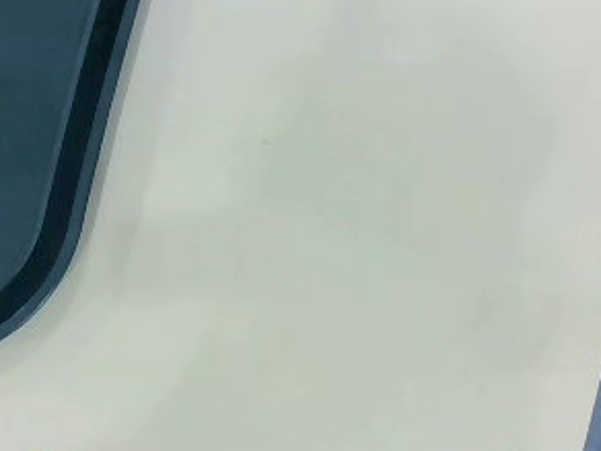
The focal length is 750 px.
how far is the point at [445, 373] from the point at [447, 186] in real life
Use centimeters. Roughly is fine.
8 centimeters

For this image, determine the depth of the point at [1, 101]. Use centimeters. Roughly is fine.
25 centimeters

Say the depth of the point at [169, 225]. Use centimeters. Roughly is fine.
28 centimeters

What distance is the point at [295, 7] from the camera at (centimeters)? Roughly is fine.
29 centimeters

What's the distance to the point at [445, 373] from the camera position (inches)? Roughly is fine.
12 inches

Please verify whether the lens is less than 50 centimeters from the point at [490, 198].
Yes

